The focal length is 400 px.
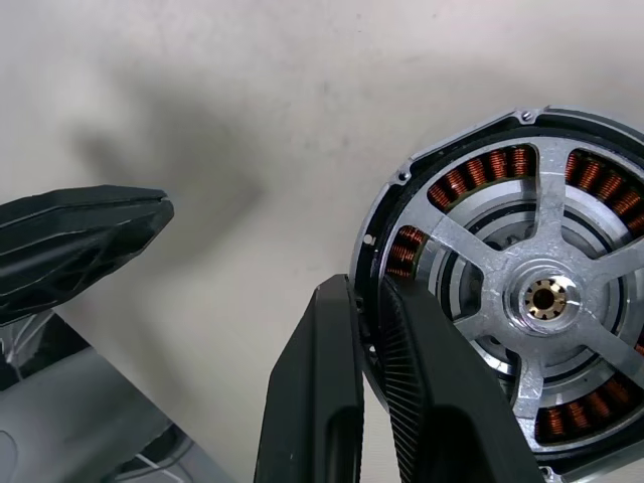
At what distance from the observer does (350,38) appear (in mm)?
161

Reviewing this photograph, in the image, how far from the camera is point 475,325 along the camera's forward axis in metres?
0.089

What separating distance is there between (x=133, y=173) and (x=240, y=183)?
5.2 cm

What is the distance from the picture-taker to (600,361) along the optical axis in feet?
0.284

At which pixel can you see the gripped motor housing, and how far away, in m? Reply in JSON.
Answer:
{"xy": [503, 301], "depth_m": 0.088}

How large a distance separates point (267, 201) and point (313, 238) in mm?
25

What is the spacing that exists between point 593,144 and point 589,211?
0.015m

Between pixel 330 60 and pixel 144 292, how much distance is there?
12.4cm

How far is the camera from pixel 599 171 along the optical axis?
0.088 metres

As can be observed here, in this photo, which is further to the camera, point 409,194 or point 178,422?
point 178,422

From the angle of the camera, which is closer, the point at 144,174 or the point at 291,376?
the point at 291,376

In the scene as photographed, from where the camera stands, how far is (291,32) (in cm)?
16.7

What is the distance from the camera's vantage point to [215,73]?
0.173 meters

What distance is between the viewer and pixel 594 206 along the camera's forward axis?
0.088m

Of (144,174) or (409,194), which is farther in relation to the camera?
(144,174)

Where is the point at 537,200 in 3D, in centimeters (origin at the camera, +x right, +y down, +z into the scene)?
(4.8, -1.0, 8.7)

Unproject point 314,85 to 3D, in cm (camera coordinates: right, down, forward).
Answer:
(-0.2, -6.5, 16.2)

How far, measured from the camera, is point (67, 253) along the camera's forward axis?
11.1 centimetres
